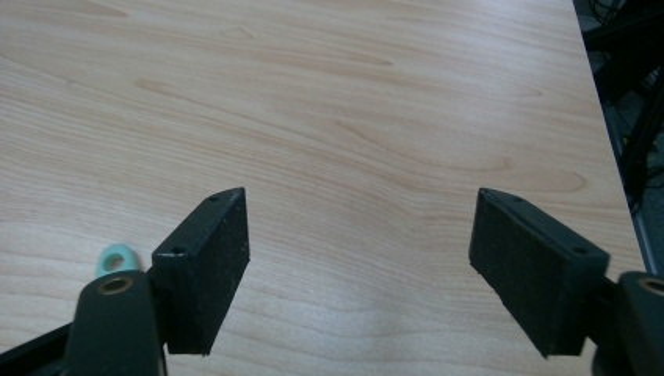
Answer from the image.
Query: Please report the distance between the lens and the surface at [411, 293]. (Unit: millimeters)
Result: 149 mm.
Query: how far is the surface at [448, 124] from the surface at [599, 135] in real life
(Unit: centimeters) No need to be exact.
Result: 10 cm.
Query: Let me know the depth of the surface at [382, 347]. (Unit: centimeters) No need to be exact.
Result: 14 cm.
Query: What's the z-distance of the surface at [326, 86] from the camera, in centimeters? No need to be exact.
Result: 20 cm.
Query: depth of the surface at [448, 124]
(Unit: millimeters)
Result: 198 mm.
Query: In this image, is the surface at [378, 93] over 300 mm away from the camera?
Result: No.
